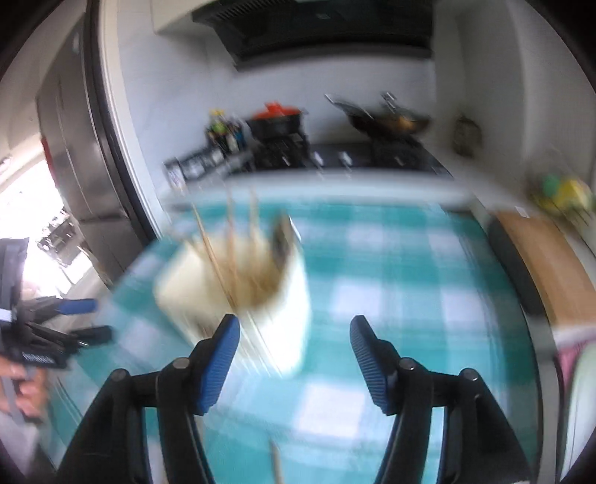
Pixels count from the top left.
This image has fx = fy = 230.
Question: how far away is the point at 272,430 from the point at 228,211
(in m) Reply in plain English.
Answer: Best guess: 0.575 meters.

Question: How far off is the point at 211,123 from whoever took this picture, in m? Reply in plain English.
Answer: It's roughly 0.949 meters from the lens.

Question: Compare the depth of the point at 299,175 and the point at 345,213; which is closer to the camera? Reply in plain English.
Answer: Should be the point at 345,213.

